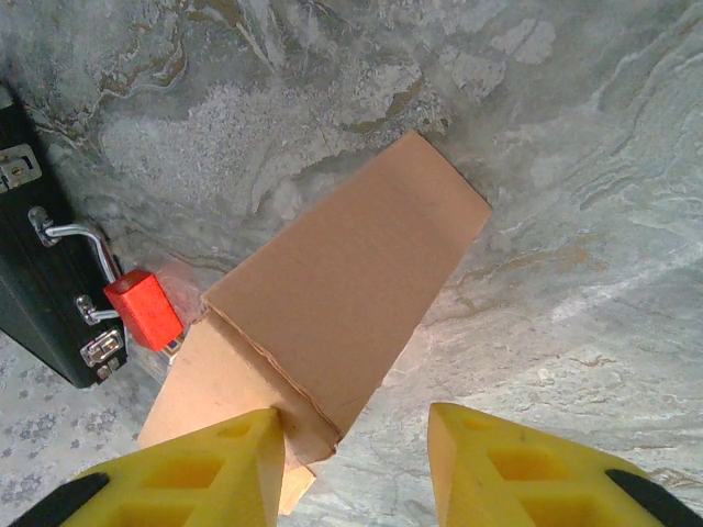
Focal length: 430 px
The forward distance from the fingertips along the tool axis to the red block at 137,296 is 9 inches.
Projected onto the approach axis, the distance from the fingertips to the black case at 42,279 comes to 9 inches.
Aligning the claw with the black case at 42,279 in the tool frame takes 10 inches left and 3 inches down.
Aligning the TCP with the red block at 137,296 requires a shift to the left.
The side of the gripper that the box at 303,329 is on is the left.
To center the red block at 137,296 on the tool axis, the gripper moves 7 inches left and 4 inches down.
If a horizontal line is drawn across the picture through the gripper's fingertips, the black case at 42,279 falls above it.
